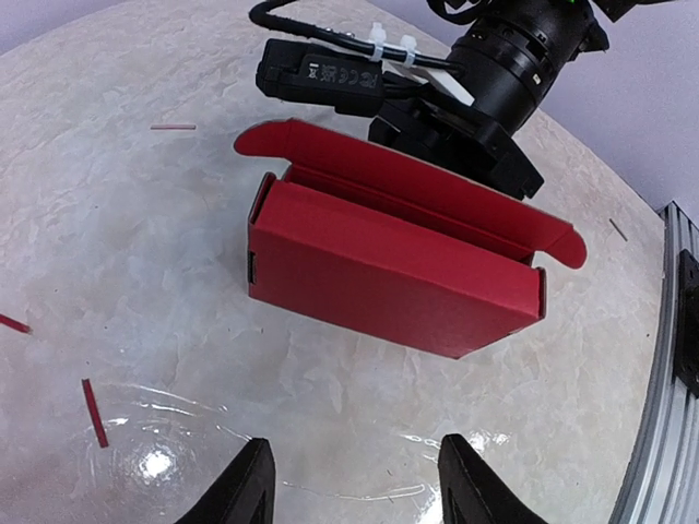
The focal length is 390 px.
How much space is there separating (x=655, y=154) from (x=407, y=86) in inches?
18.82

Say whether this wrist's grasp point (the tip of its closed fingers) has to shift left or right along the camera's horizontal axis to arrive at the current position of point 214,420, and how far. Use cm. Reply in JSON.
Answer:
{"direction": "left", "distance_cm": 6.7}

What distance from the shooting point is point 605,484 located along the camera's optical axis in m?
0.194

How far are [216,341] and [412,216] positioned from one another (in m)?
0.116

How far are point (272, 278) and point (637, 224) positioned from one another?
417mm

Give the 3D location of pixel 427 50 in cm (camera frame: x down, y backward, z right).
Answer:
(-26.5, -42.7, 9.6)

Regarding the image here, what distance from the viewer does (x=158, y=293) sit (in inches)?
7.61

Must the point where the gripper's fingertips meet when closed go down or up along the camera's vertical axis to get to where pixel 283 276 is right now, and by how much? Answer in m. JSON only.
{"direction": "up", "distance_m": 0.044}

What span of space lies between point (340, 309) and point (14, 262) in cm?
20.3

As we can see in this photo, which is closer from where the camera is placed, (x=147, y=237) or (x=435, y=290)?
(x=435, y=290)

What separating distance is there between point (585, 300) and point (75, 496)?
0.364 meters

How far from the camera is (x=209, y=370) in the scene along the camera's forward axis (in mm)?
180

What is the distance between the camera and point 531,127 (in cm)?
39.5

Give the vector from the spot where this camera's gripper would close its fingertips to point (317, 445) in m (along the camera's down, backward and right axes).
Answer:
(0.039, -0.080, -0.018)

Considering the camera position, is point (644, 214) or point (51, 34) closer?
point (51, 34)

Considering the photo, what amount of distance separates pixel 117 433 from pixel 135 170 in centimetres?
16.9

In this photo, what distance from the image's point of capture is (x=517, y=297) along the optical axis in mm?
153

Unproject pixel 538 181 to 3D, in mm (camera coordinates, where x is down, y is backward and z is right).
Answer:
(-42, -183, 99)

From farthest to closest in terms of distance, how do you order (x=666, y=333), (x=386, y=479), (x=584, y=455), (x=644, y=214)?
(x=644, y=214) → (x=666, y=333) → (x=584, y=455) → (x=386, y=479)

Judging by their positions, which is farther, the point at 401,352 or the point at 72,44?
the point at 72,44

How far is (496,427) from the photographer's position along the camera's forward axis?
0.661 feet

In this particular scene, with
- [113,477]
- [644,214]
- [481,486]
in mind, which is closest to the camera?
[481,486]

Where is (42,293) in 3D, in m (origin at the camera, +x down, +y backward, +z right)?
(0.018, -0.171, -0.177)

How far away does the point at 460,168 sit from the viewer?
0.590 ft

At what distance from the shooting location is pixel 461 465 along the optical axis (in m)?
0.076

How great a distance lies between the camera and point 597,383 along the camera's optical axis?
0.235 metres

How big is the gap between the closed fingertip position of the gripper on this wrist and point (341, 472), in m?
0.093
